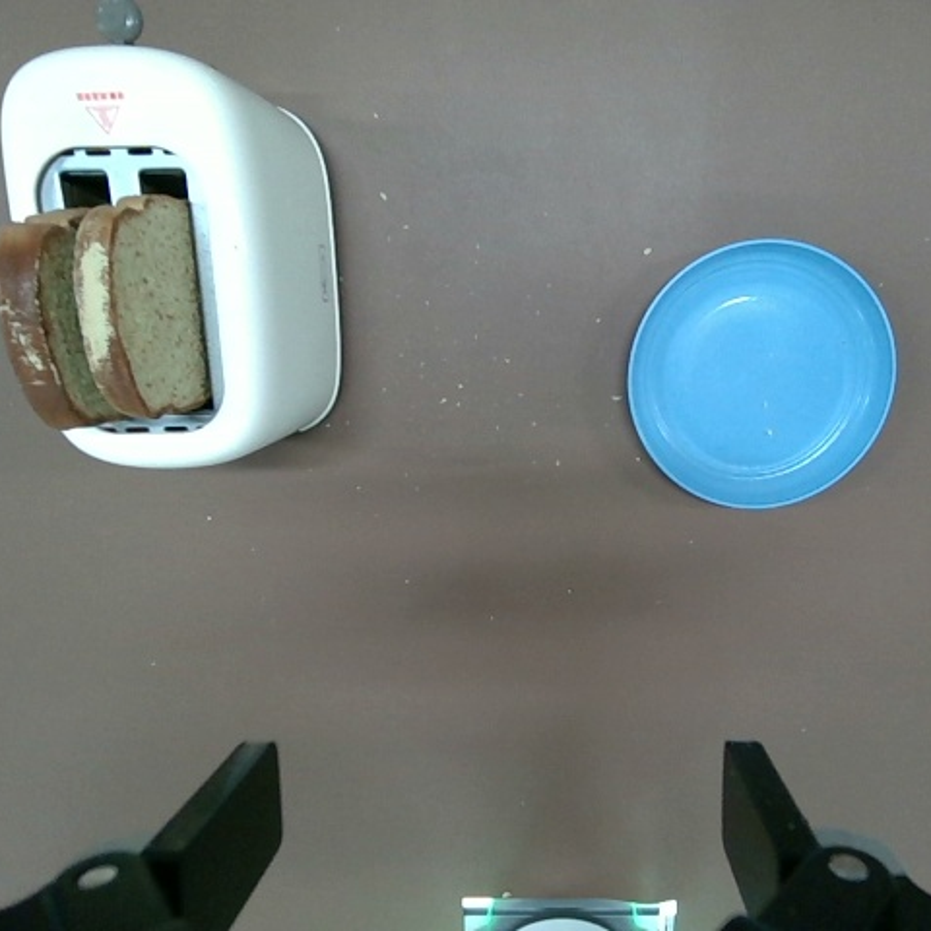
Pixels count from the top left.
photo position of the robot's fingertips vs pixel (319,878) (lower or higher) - Higher
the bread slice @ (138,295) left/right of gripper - Left
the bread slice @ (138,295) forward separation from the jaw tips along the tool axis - 20cm
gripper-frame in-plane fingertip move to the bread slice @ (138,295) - Left by 19cm; up by 13cm
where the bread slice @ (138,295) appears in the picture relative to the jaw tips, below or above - Above
